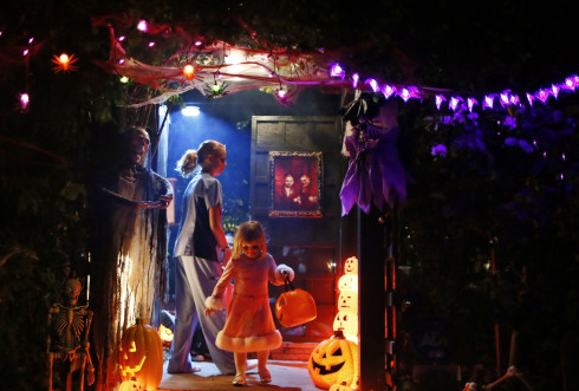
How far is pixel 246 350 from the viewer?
699 centimetres

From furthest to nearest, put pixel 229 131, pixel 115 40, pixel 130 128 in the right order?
pixel 229 131, pixel 130 128, pixel 115 40

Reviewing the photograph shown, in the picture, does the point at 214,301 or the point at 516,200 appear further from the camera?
the point at 214,301

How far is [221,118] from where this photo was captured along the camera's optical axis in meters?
11.8

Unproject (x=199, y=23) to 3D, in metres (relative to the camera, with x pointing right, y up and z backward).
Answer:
(-0.91, 1.73, -6.07)

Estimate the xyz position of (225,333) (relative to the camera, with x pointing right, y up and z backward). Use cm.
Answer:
(-78, -167, -714)

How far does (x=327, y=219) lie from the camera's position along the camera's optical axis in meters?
11.3

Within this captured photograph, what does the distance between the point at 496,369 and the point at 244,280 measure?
295 cm

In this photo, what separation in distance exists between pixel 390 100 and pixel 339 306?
2.77 m

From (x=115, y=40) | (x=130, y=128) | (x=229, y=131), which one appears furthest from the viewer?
(x=229, y=131)

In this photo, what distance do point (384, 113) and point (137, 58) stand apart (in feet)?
9.10

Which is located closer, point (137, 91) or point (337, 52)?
point (337, 52)

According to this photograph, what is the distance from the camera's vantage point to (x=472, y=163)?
642cm

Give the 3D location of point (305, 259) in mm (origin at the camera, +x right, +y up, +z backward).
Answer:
(295, -1195, -11218)

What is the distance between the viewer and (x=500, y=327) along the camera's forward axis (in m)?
6.37

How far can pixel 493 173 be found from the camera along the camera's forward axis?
6335 mm

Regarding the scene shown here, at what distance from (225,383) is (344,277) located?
6.71 feet

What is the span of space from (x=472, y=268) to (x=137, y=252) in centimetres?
404

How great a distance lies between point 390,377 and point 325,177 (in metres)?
5.36

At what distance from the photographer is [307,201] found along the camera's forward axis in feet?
36.5

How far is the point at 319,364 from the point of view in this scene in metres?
6.86

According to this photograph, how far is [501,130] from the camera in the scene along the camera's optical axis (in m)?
6.56

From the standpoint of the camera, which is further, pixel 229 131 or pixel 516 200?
pixel 229 131
